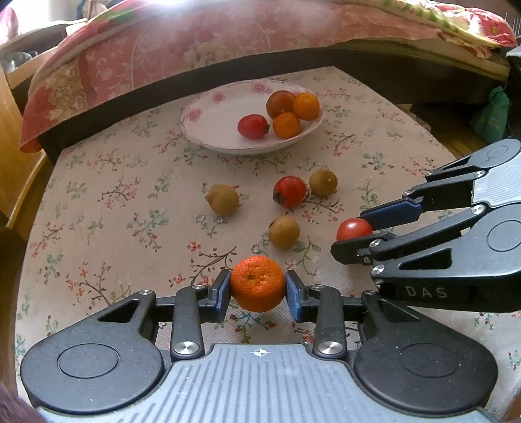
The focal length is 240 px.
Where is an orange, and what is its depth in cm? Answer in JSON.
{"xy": [257, 281], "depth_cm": 13.6}
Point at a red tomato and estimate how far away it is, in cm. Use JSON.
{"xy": [290, 190], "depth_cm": 20.8}
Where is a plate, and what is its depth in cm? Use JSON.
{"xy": [208, 121], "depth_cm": 30.4}
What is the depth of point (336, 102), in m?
0.34
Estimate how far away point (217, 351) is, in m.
0.06
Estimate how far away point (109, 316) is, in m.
0.07
